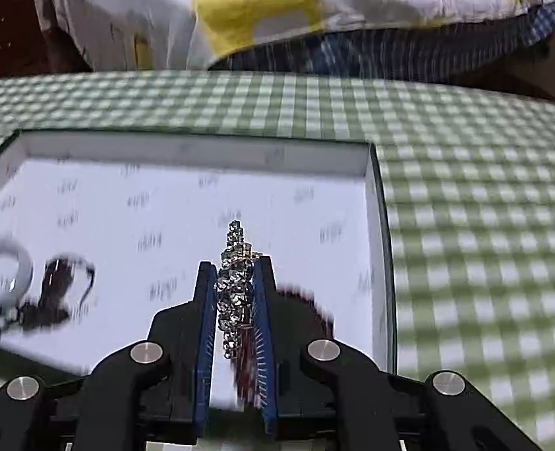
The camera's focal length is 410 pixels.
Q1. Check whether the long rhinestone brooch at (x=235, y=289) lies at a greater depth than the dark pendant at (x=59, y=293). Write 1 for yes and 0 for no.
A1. 0

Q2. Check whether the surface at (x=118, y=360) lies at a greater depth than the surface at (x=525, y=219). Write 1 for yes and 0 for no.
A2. 0

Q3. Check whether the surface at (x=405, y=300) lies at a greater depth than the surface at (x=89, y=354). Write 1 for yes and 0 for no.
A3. 1

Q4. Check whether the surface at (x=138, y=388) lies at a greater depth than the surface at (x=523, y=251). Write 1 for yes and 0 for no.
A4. 0

